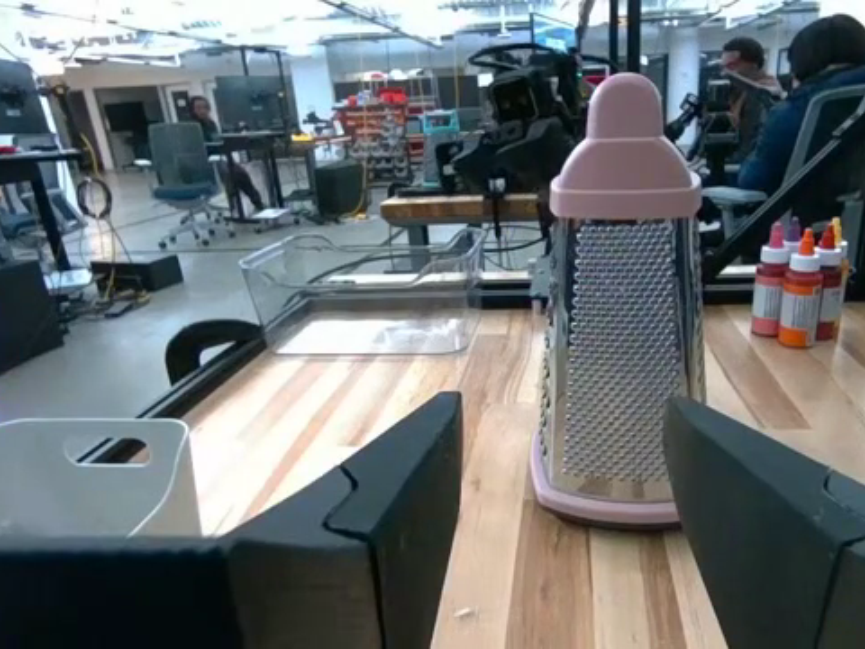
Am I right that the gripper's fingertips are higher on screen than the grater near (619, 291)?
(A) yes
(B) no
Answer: B
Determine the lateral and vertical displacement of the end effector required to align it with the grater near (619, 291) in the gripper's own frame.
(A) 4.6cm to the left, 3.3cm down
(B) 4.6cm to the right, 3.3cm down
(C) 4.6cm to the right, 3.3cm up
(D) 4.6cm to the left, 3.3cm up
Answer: B
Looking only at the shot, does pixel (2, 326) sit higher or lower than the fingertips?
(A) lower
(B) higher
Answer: B
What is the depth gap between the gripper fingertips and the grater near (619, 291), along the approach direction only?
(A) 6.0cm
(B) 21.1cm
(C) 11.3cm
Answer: B
